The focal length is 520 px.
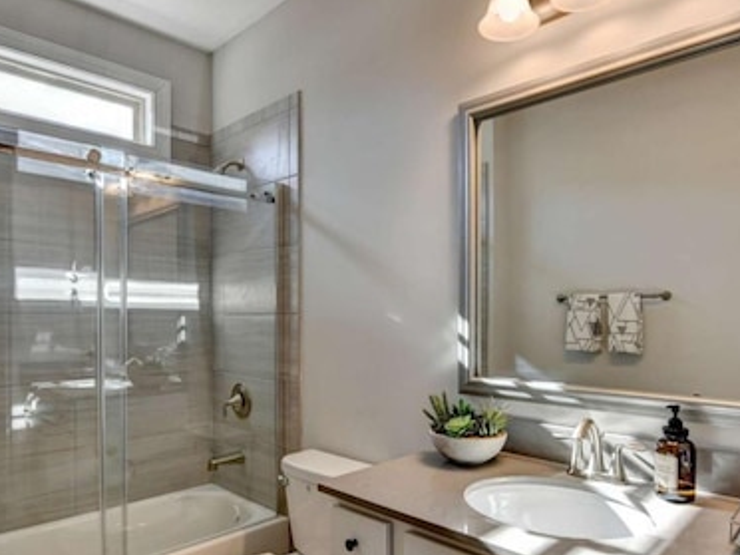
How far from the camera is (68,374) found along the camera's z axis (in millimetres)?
2506

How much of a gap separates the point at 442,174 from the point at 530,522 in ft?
3.63

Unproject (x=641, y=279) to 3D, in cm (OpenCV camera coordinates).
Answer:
(70, 0, 125)

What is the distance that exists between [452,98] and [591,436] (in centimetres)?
115

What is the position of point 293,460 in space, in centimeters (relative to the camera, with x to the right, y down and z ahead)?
(-29, 74, 210)

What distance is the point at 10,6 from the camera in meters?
2.54

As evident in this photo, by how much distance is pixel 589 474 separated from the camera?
121cm

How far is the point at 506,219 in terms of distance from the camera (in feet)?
5.16

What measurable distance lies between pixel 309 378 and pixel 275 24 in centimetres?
167

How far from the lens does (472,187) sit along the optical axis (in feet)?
5.35

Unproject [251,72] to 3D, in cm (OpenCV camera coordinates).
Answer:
(-57, -101, 277)

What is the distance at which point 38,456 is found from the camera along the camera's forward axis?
8.01ft

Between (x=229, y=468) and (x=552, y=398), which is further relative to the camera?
(x=229, y=468)

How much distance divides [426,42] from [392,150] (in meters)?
0.38

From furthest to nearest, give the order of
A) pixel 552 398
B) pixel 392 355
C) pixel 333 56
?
pixel 333 56
pixel 392 355
pixel 552 398

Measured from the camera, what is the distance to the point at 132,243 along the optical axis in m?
2.54

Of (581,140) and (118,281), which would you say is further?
(118,281)

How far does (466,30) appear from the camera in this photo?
5.62 feet

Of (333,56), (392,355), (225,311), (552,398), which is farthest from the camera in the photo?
(225,311)

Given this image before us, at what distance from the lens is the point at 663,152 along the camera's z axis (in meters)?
1.24

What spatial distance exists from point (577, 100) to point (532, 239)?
0.40 metres

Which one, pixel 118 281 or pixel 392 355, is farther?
pixel 118 281

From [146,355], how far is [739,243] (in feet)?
7.99
